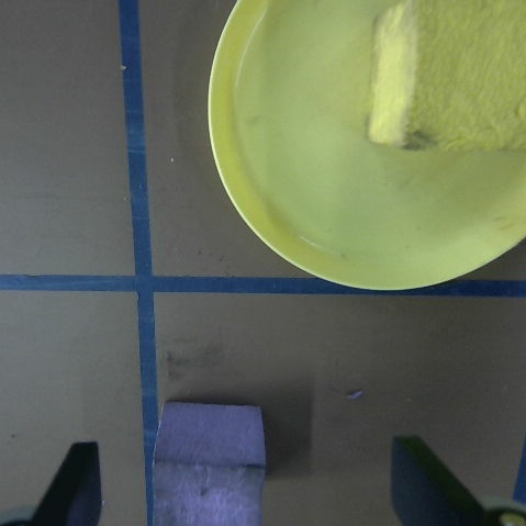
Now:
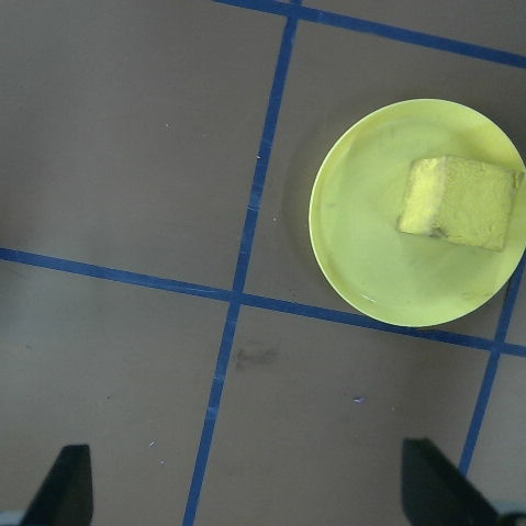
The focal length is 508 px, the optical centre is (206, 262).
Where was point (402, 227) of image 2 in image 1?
[372, 135]
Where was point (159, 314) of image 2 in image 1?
[46, 324]
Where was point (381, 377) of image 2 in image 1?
[382, 360]
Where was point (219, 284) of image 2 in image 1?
[115, 270]
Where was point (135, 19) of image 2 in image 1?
out of view
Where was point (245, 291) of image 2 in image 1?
[155, 273]
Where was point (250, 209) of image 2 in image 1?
[132, 151]
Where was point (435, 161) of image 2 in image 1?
[400, 9]
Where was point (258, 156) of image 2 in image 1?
[123, 65]
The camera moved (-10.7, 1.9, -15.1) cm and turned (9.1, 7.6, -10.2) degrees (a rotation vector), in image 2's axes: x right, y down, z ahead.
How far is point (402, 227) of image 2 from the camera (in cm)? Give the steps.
Same point in image 1: (372, 135)
Lens distortion: small
Corrected for the turn = (372, 135) rotated by (-9.1, -7.6, 10.2) degrees = (309, 244)
Shift in x = 309 - 402 = -93 px
Pixels from centre = 309 - 206 = 103 px
Depth = (focal length * move right - pixels from centre * move ahead) / shift = (508 * (-10.7) - 103 * (-15.1)) / (-93) = (-5435.6 - (-1555.3)) / (-93) = -3880.3 / (-93) = 41.7 cm
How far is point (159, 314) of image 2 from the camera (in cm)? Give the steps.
Same point in image 1: (46, 324)
Lens distortion: small
Corrected for the turn = (46, 324) rotated by (-9.1, -7.6, 10.2) degrees = (-55, 375)
Shift in x = -55 - 159 = -214 px
Pixels from centre = -55 - 206 = -261 px
Depth = (focal length * move right - pixels from centre * move ahead) / shift = (508 * (-10.7) - (-261) * (-15.1)) / (-214) = (-5435.6 - 3941.1) / (-214) = -9376.7 / (-214) = 43.8 cm
